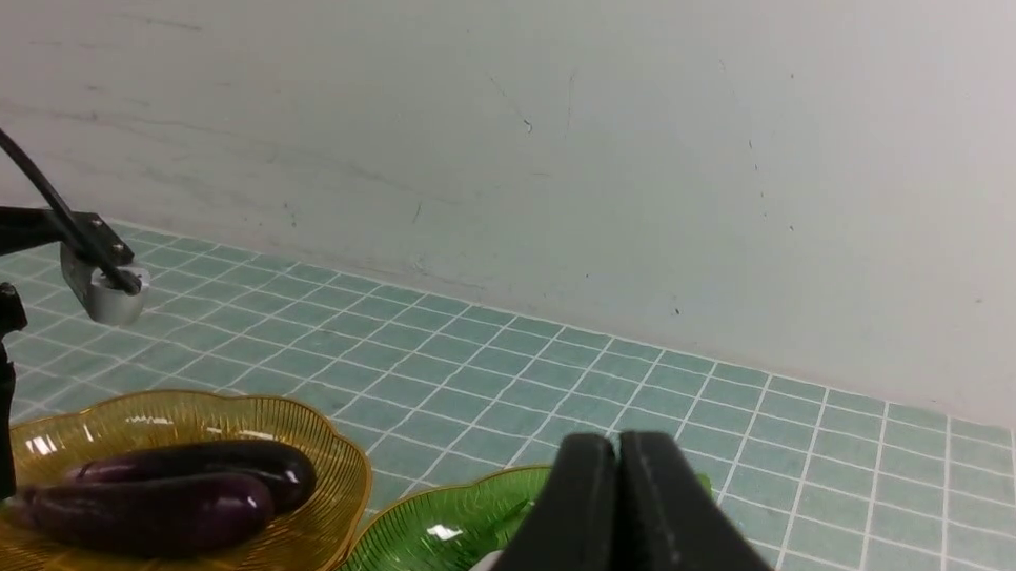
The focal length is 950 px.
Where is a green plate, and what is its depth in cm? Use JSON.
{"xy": [447, 525], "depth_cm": 54.9}
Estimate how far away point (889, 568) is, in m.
0.596
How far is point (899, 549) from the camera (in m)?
0.615
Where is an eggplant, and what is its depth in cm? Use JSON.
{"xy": [185, 516], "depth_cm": 53.4}
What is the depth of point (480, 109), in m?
0.850
